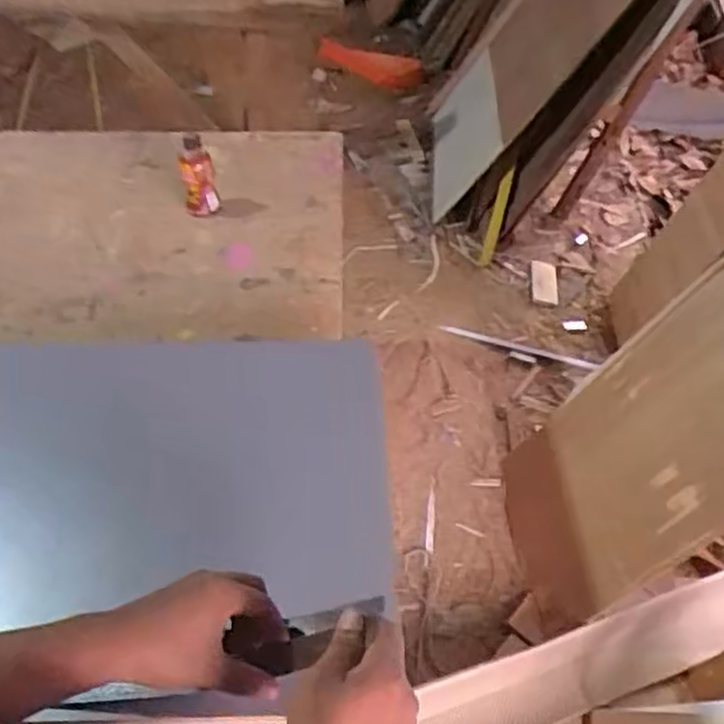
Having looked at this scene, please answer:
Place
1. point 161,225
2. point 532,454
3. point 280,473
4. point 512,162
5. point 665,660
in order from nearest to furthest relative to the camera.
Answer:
point 280,473 → point 161,225 → point 665,660 → point 532,454 → point 512,162

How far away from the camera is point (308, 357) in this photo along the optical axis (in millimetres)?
1055

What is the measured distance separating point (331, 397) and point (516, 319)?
146.2 centimetres

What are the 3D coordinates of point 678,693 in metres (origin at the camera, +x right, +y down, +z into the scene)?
(0.654, 0.686, 1.499)

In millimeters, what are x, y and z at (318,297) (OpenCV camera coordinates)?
(-74, -110, 1240)

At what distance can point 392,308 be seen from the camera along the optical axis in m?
2.547

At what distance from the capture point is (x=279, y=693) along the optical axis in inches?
23.55

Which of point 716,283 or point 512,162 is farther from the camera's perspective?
point 512,162

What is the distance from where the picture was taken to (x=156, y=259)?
131.8 cm

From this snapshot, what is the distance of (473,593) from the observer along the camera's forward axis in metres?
1.703

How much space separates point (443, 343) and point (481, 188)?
0.792m

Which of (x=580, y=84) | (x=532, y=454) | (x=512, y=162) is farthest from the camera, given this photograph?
(x=512, y=162)

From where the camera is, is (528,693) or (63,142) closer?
(528,693)

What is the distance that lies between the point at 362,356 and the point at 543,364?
4.420 feet

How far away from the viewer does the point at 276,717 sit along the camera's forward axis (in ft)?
2.156

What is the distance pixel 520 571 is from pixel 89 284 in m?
1.152

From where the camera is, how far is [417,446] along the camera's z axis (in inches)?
81.15

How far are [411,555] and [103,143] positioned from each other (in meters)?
1.206

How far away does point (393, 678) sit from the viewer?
0.492 meters

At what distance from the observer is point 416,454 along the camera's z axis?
80.38 inches

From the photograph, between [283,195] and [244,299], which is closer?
[244,299]

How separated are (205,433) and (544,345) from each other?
4.829 ft

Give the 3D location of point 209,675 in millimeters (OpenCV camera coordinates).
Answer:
(-118, 243, 561)
